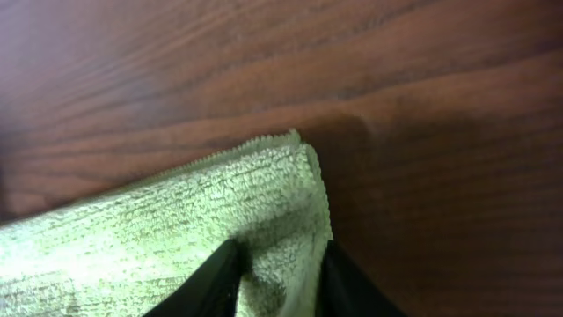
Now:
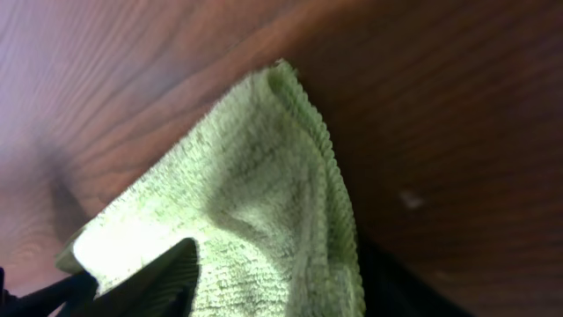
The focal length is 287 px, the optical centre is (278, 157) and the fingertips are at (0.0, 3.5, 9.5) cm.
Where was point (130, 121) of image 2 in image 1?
[122, 135]
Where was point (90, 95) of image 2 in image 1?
[85, 96]
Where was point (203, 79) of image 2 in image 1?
[216, 126]
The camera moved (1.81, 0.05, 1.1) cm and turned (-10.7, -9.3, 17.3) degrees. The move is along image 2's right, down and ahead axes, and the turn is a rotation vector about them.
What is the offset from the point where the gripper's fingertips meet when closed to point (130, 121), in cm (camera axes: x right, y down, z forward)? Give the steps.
Same point in image 1: (122, 135)
Lens distortion: small
With the camera's turn undone = (122, 135) rotated by (10.7, 9.3, -17.3) degrees = (168, 123)
Shift in x = 168 - 130 = 38 px
Pixels from centre = 168 - 278 = -110 px
Depth = (focal length · move right - pixels from centre · move ahead) / shift = (287 · 1.81 - (-110) · 1.1) / 38 = (519.47 - (-121)) / 38 = 640.47 / 38 = 16.9 cm
Right of the camera = (x - centre x) · depth / focal length = (130 - 278) · 16.9 / 287 = -8.7 cm
Down from the camera = (y - centre y) · depth / focal length = (121 - 157) · 16.9 / 287 = -2.1 cm
Offset = (right, down, depth) - fingertips = (-8.7, -2.1, 16.9) - (0.0, 3.5, 9.5) = (-8.7, -5.6, 7.4) cm
Would closing now pinch that exact spot? no
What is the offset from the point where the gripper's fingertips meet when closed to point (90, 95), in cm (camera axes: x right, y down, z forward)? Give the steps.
Same point in image 1: (85, 96)
Lens distortion: small
With the camera's turn undone = (85, 96) rotated by (10.7, 9.3, -17.3) degrees = (124, 98)
Shift in x = 124 - 90 = 34 px
Pixels from centre = 124 - 278 = -154 px
Depth = (focal length · move right - pixels from centre · move ahead) / shift = (287 · 1.81 - (-154) · 1.1) / 34 = (519.47 - (-169.4)) / 34 = 688.87 / 34 = 20.3 cm
Right of the camera ≈ -13.6 cm
Down from the camera ≈ -4.4 cm
Offset = (right, down, depth) - fingertips = (-13.6, -4.4, 20.3) - (0.0, 3.5, 9.5) = (-13.6, -7.9, 10.8) cm
Would closing now pinch that exact spot? no
